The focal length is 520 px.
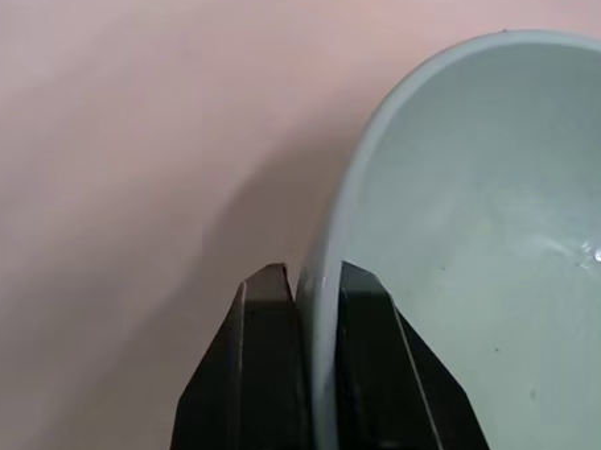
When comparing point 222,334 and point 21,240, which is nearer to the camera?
point 222,334

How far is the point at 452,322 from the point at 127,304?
0.266ft

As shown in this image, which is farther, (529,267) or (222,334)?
(529,267)

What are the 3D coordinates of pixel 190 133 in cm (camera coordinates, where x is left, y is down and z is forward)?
(3.3, -2.7, 15.5)

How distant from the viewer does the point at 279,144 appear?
0.159 meters

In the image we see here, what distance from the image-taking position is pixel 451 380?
0.065 metres

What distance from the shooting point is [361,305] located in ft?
0.236

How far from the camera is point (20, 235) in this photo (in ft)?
0.433

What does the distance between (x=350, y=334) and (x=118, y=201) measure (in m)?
0.096

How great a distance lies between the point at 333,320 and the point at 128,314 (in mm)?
77

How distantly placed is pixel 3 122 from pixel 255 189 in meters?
0.073

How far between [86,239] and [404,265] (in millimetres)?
82

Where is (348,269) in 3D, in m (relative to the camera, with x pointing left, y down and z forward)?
(-0.007, 0.007, 0.078)

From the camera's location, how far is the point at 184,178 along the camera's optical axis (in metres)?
0.149

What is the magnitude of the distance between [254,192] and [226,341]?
0.088 meters

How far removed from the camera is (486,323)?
13.1 centimetres

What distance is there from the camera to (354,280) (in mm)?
76

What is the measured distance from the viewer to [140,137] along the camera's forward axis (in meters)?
0.150

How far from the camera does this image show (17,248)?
0.131m

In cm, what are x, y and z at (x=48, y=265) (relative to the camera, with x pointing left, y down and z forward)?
(6.5, 1.1, 13.1)

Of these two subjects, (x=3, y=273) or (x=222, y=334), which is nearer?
(x=222, y=334)
